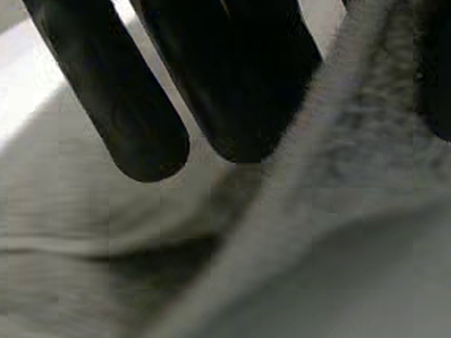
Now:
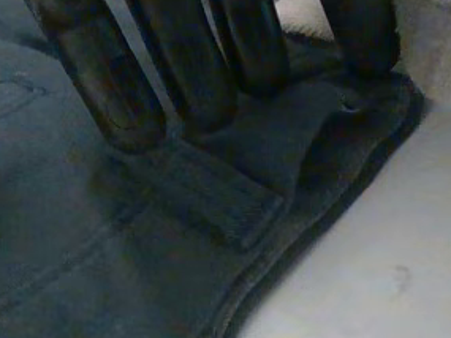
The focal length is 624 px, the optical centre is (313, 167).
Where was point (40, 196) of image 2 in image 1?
out of view
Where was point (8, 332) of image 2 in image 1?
out of view
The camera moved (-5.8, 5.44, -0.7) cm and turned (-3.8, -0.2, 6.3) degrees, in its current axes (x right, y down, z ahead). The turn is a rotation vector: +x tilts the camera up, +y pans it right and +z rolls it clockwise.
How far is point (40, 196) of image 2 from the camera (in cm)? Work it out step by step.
Same point in image 1: out of view, so can't triangulate
Depth by eye ≈ 14.7 cm
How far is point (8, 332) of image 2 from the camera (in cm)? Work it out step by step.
Same point in image 1: out of view, so can't triangulate
Depth by eye ≈ 12.1 cm
